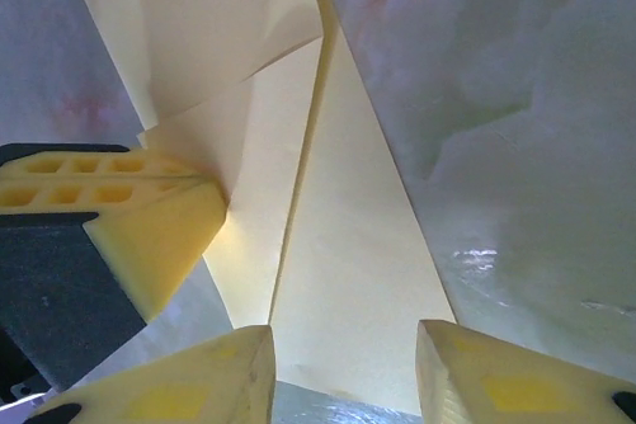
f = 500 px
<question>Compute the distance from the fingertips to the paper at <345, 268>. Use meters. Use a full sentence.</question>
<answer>The straight-line distance between the gripper tips and the paper at <345, 268> is 0.035 metres.</answer>
